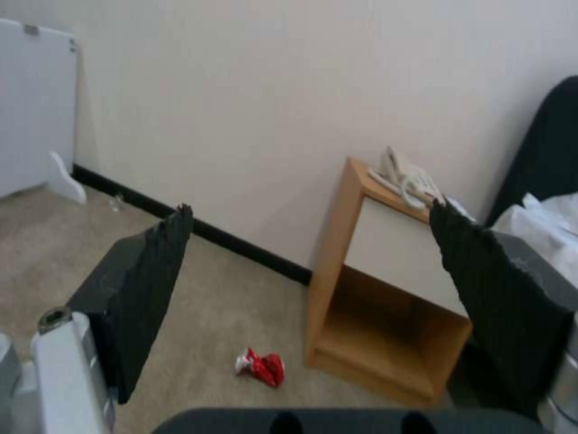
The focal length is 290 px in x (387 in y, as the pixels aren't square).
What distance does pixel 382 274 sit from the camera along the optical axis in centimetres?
75.8

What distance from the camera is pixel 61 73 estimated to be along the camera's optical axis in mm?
989

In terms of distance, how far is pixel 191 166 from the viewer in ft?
3.616

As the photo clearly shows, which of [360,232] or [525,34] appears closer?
[360,232]

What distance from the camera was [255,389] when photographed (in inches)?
29.72

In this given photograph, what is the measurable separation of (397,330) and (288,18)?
88.0 cm

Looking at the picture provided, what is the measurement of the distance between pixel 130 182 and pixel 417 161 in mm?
1084

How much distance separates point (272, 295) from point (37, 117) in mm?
900

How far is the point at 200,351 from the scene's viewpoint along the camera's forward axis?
77.6 cm

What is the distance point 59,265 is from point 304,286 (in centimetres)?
80.6

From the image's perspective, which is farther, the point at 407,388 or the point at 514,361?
the point at 407,388

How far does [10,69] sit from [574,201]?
171.7 centimetres

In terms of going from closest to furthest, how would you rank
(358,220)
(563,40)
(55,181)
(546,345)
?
(546,345) → (358,220) → (563,40) → (55,181)

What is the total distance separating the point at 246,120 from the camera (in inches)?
40.83

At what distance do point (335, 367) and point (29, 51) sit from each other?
116.9 cm

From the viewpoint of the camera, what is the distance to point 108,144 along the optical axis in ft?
3.649

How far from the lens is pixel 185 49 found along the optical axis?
99.5cm

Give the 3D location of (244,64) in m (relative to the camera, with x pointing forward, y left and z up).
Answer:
(0.988, 0.157, 0.390)

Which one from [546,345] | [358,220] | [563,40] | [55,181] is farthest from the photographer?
[55,181]

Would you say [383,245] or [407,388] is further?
[407,388]

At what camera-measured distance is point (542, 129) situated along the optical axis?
2.955ft

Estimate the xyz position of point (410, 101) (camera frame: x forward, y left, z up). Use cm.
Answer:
(96.7, -40.0, 28.8)

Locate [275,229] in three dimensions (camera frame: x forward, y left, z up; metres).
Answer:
(1.139, 0.059, -0.035)
